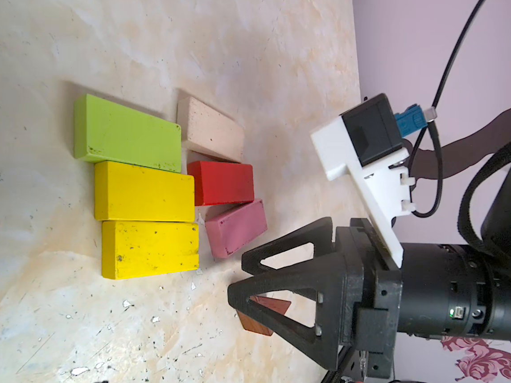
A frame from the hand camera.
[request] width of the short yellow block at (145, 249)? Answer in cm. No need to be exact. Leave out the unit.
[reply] 3
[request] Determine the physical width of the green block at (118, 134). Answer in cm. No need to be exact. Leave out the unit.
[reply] 3
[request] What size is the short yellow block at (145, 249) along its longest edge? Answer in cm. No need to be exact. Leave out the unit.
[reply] 6
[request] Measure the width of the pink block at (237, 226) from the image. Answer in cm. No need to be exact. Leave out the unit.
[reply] 3
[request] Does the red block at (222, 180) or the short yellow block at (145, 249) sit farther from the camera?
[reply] red block
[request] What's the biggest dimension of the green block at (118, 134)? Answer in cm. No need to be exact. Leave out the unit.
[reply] 6
